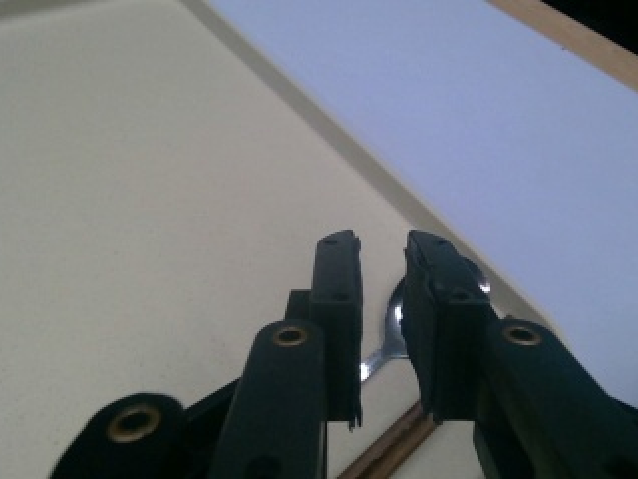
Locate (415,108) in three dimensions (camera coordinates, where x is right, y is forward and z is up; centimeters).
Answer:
(6.2, 27.5, 8.4)

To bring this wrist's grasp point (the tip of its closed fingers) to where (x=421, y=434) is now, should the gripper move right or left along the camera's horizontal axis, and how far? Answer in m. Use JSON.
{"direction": "right", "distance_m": 0.022}

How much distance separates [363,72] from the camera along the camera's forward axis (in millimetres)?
292

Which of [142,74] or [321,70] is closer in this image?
[142,74]

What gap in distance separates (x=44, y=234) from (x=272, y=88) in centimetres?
14.7

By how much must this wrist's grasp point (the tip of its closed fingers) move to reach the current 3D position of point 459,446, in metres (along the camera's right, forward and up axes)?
(0.037, 0.046, -0.070)

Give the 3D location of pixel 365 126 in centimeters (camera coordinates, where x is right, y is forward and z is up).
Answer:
(2.9, 26.1, 6.8)

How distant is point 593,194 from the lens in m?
0.24

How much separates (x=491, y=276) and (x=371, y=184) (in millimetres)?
77

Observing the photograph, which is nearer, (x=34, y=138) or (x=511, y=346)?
(x=511, y=346)

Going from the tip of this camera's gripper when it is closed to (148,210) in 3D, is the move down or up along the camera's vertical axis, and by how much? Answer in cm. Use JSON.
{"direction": "up", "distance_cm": 2.0}

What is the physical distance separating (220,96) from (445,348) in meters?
0.23

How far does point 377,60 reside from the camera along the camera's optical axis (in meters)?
0.30

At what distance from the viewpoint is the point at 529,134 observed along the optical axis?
0.883 ft

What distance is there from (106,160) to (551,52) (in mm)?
324

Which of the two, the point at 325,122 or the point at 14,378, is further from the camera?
the point at 325,122

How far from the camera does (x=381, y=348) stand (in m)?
0.18

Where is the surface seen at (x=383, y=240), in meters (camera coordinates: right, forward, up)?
(0.032, 0.209, 0.000)

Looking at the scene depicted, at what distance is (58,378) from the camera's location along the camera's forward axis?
16.5 centimetres

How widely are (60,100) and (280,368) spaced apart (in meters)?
0.25

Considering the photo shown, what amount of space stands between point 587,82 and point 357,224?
22.9cm

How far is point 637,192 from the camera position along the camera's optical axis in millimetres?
247

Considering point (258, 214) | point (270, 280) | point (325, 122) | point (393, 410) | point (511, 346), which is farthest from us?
point (325, 122)

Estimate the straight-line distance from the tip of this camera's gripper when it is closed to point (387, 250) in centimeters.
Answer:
9.6

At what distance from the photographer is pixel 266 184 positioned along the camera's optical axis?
224 millimetres

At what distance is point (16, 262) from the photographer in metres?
0.19

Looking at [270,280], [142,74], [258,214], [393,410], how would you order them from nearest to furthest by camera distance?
[393,410] → [270,280] → [258,214] → [142,74]
